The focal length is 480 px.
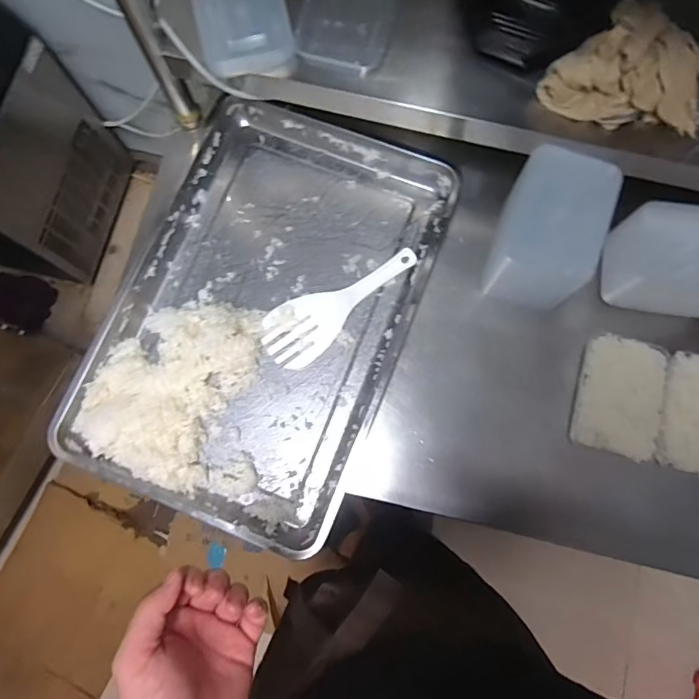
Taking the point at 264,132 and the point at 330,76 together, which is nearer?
the point at 330,76

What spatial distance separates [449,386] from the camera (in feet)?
2.262

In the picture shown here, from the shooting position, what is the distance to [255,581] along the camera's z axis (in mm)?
1368

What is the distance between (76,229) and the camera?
1.440 metres

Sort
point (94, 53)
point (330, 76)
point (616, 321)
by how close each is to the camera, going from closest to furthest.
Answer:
point (330, 76) → point (616, 321) → point (94, 53)

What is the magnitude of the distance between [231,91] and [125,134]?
1.040 meters

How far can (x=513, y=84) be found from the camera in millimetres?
623

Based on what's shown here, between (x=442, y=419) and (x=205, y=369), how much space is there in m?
0.340

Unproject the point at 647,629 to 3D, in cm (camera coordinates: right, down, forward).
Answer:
(80.0, 75.2, 129.0)

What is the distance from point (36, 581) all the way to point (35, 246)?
943mm

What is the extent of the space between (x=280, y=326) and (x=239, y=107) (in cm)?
35.2

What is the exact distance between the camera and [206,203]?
736 millimetres

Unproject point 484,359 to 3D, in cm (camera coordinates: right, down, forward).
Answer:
(19.7, 1.4, 69.9)

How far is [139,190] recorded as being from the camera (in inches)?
64.17

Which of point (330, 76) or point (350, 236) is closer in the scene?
point (330, 76)

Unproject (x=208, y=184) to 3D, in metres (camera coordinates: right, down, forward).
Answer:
(-0.215, -0.253, 0.734)

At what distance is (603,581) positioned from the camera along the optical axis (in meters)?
1.334

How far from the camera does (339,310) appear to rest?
0.693m

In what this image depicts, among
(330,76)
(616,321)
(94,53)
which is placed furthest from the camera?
(94,53)

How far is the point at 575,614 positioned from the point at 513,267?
3.686 ft

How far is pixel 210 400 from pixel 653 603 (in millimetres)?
1362

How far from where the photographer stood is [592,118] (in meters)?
0.593
